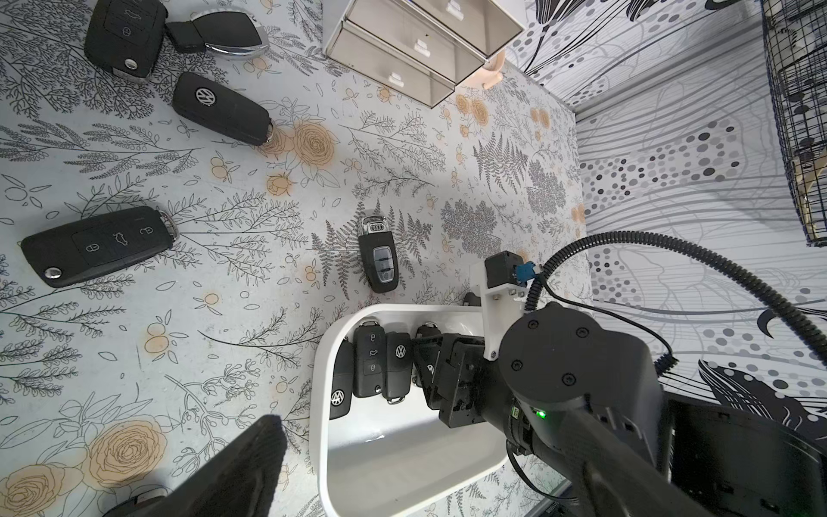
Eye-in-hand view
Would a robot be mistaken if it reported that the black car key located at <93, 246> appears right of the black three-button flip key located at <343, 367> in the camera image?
yes
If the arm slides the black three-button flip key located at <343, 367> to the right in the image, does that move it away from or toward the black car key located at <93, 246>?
away from
